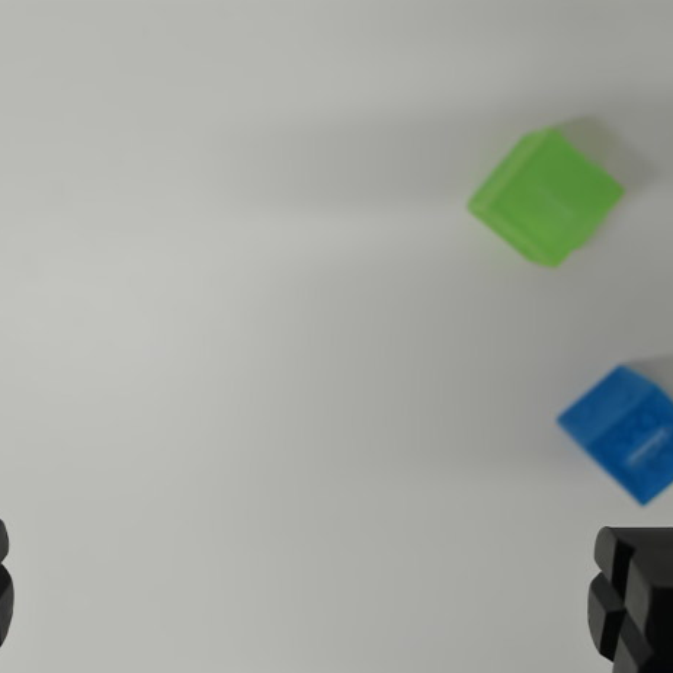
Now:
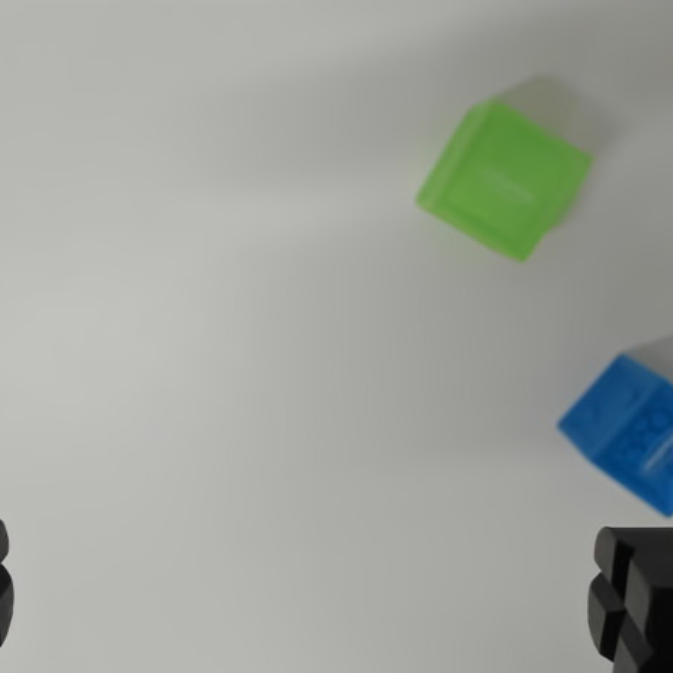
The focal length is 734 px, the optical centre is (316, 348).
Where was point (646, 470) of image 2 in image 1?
[630, 461]
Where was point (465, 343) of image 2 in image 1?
[489, 335]
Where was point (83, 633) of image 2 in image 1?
[110, 544]
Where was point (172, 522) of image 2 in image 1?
[207, 456]
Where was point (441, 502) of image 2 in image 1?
[446, 472]
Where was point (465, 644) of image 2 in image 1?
[447, 602]
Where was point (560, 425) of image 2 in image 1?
[559, 419]
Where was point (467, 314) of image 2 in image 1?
[494, 310]
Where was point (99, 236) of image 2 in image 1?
[189, 193]
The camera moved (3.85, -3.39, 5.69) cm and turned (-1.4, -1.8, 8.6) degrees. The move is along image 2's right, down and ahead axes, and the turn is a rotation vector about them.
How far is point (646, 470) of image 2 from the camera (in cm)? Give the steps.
In image 1: (630, 461)
Lens distortion: small
With the camera's turn undone = (630, 461) rotated by (1.4, 1.8, -8.6) degrees = (669, 394)
Disparity in y = 394 - 470 = -76 px
Pixels from centre = 394 - 348 = 46 px
Depth = (focal length * move down - pixels from centre * move ahead) / disparity = (734 * (-3.39) - 46 * 5.69) / (-76) = (-2488.26 - 261.74) / (-76) = -2750 / (-76) = 36.2 cm
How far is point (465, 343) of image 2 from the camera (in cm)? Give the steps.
In image 1: (489, 335)
Lens distortion: small
With the camera's turn undone = (489, 335) rotated by (1.4, 1.8, -8.6) degrees = (508, 289)
Disparity in y = 289 - 343 = -54 px
Pixels from centre = 289 - 348 = -59 px
Depth = (focal length * move down - pixels from centre * move ahead) / disparity = (734 * (-3.39) - (-59) * 5.69) / (-54) = (-2488.26 - (-335.71)) / (-54) = -2152.55 / (-54) = 39.9 cm
